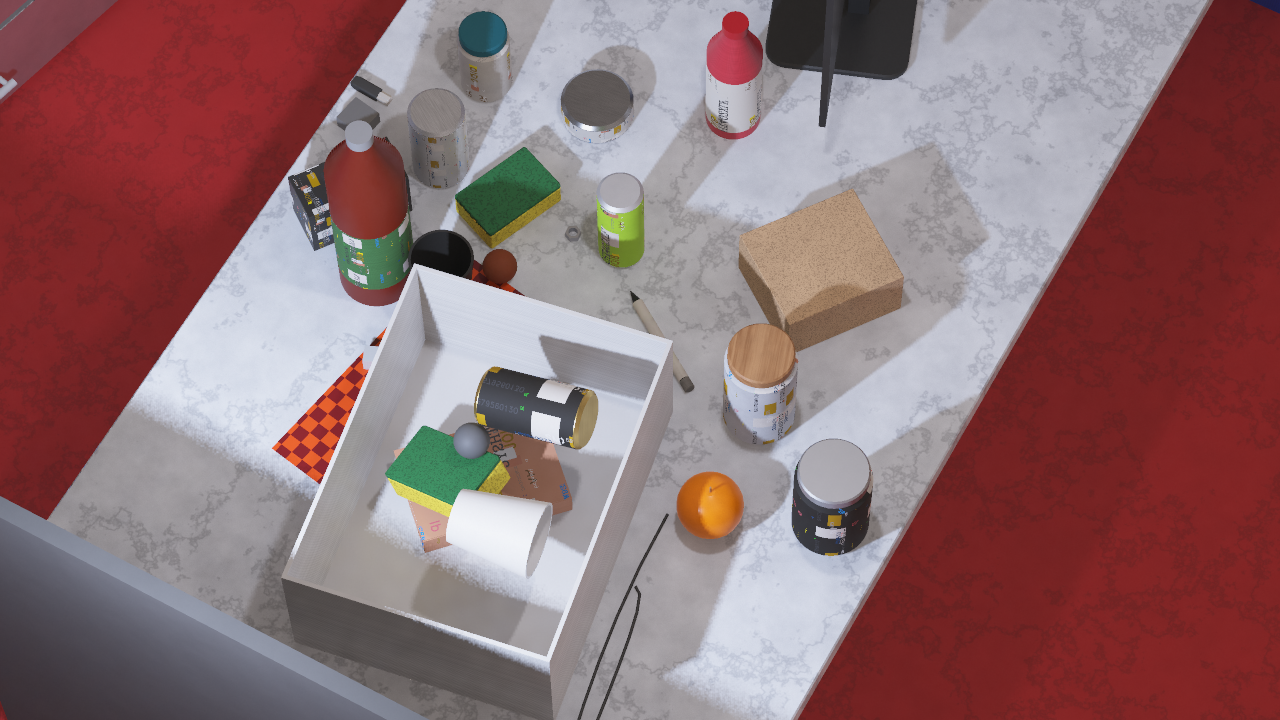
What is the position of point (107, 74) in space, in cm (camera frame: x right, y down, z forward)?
(-72.8, -39.0, 529.5)

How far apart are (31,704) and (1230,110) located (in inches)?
73.62

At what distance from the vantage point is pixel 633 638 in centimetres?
422.7

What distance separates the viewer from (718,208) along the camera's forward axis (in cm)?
447.8

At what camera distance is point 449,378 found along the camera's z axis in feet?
14.35

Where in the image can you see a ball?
[499,266]

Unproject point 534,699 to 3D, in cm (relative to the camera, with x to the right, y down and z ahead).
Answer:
(-11.3, 36.2, 413.5)

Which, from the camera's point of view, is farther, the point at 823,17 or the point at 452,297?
the point at 823,17

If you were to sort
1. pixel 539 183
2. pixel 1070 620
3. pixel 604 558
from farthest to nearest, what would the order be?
1. pixel 1070 620
2. pixel 539 183
3. pixel 604 558

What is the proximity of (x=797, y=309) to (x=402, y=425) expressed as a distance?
462 millimetres

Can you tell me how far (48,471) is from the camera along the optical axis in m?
5.01

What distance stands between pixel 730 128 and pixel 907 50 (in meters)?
0.24

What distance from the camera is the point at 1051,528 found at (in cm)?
496.5

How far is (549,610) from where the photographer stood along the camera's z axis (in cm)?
424.0

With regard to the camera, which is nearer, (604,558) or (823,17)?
(604,558)

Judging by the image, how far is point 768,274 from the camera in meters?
4.35

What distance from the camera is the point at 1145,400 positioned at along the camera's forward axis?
5.05 m

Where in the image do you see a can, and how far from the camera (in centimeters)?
(438, 138), 439.0 centimeters

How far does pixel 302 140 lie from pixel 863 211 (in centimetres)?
111.9
